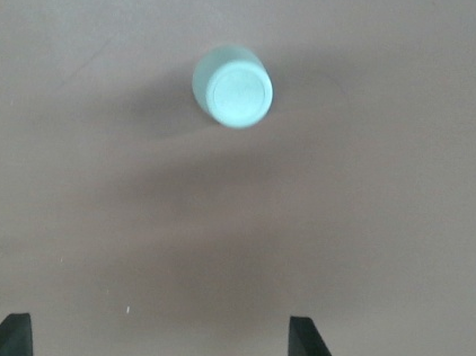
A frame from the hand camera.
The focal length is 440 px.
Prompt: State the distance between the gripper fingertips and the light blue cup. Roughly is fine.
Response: About 24 cm

